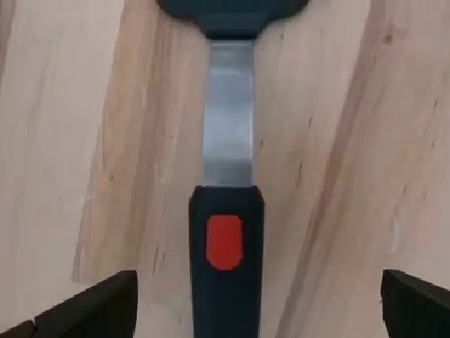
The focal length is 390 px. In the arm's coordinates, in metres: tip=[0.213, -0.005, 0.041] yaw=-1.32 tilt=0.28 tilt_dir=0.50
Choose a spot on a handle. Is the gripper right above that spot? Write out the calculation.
Handle: at (227, 208)
Spot straight below the gripper: (261, 270)
Offset right in the picture ≈ -0.011 m
Offset up in the picture ≈ 0.021 m
Picture right, in the arm's axes = (cos(yaw), sin(yaw)) = (cos(-1.32), sin(-1.32)) = (0.248, -0.969)
Picture up, in the arm's axes = (-sin(yaw), cos(yaw)) = (0.969, 0.248)
Move = offset right * picture right + offset up * picture up = -0.011 * (0.248, -0.969) + 0.021 * (0.969, 0.248) = (0.018, 0.016) m
Target = tip + move = (0.213, -0.005) + (0.018, 0.016) = (0.231, 0.011) m
Distance to move = sqrt(0.018^2 + 0.016^2) = 0.024 m
Lined up (within 0.02 m)? 0.024 >= 0.02, so no
